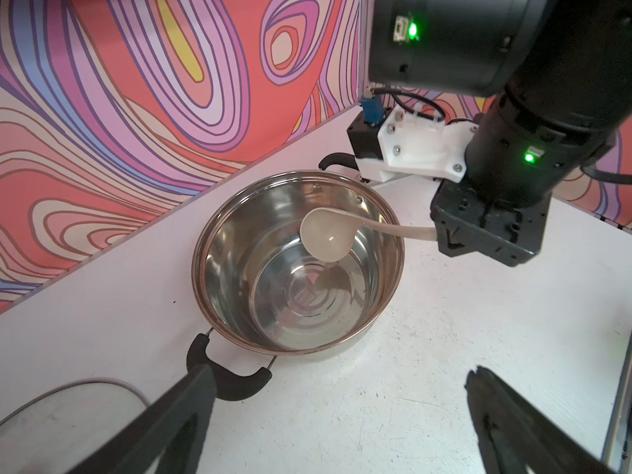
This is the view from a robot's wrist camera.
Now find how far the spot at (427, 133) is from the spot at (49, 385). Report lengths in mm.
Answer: 538 mm.
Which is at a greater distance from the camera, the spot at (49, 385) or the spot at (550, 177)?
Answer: The spot at (49, 385).
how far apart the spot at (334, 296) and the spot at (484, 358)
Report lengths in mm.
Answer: 225 mm.
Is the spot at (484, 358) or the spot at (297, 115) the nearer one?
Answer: The spot at (484, 358).
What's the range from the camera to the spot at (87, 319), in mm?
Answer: 440 mm.
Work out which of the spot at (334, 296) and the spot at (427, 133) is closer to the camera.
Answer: The spot at (427, 133).
